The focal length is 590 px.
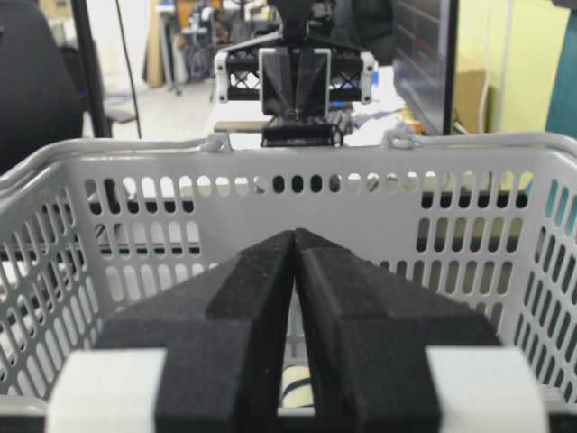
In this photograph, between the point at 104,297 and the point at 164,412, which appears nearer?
the point at 164,412

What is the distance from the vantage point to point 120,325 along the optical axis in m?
0.084

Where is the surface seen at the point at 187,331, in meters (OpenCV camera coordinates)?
(-0.014, 0.015, 0.084)

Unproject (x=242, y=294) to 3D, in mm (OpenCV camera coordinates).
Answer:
(-8, 12, 103)

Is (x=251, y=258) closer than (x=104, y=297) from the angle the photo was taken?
Yes

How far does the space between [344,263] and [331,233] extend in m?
0.391

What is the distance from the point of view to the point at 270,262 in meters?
0.129

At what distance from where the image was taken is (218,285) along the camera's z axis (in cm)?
10.5

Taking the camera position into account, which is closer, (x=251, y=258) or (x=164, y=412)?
(x=164, y=412)

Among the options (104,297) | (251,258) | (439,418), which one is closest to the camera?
(439,418)

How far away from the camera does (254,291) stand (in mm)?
107

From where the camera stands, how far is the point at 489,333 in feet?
0.271

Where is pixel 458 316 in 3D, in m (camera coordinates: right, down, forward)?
(0.026, 0.014, 0.088)

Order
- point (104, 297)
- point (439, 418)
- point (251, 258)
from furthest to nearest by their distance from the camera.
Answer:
point (104, 297) > point (251, 258) > point (439, 418)

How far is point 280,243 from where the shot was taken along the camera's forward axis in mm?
148

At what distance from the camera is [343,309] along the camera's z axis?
94 mm

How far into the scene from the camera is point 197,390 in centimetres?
7.9

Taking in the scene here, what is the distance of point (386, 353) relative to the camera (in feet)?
0.264

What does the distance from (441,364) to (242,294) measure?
3.8 centimetres

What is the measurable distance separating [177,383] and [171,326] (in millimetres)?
10

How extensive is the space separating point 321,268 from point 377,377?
41mm
